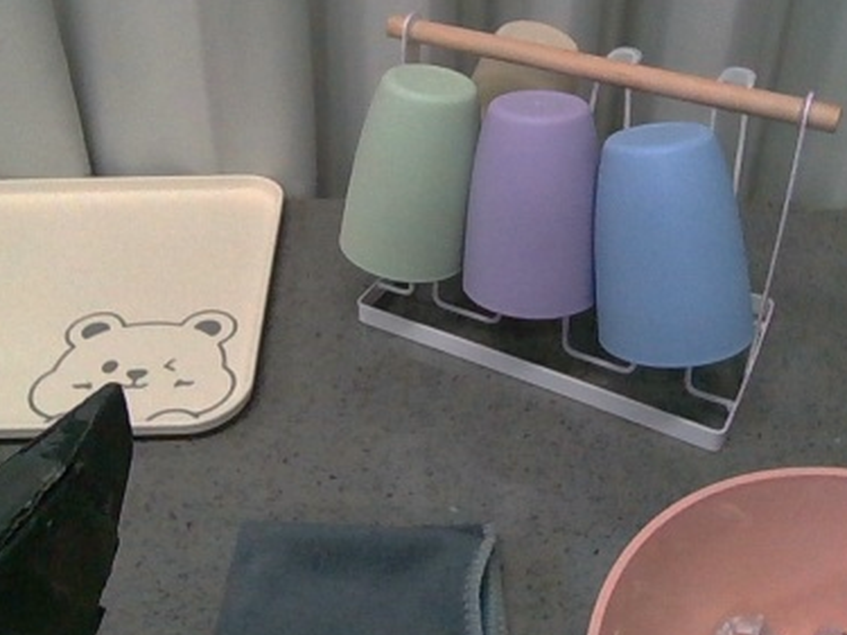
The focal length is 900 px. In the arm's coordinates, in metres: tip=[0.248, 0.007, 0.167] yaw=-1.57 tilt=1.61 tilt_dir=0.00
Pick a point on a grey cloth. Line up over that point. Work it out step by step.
Grey cloth: pixel (355, 629)
Spot straight below the gripper: below the picture
Offset right in the picture ≈ -0.036 m
Offset up in the picture ≈ 0.174 m
Picture right, in the arm's axes = (cos(yaw), sin(yaw)) = (cos(-1.57), sin(-1.57)) = (0.001, -1.000)
Picture up, in the arm's axes = (-sin(yaw), cos(yaw)) = (1.000, 0.001)
Move = offset right × picture right + offset up × picture up = -0.036 × (0.001, -1.000) + 0.174 × (1.000, 0.001) = (0.174, 0.036) m
Target = tip + move = (0.248, 0.007) + (0.174, 0.036) = (0.422, 0.043) m
Distance to move = √(0.174² + 0.036²) = 0.178 m
Lined up before the move (within 0.02 m)? 0.178 ≥ 0.02, so no
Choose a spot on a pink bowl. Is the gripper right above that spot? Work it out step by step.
Pink bowl: pixel (793, 545)
Spot straight below the gripper: below the picture
Offset right in the picture ≈ 0.133 m
Offset up in the picture ≈ 0.162 m
Picture right, in the arm's axes = (cos(yaw), sin(yaw)) = (cos(-1.57), sin(-1.57)) = (0.001, -1.000)
Picture up, in the arm's axes = (-sin(yaw), cos(yaw)) = (1.000, 0.001)
Move = offset right × picture right + offset up × picture up = 0.133 × (0.001, -1.000) + 0.162 × (1.000, 0.001) = (0.162, -0.133) m
Target = tip + move = (0.248, 0.007) + (0.162, -0.133) = (0.410, -0.126) m
Distance to move = √(0.162² + (-0.133)²) = 0.210 m
Lined up (within 0.02 m)? 0.210 ≥ 0.02, so no
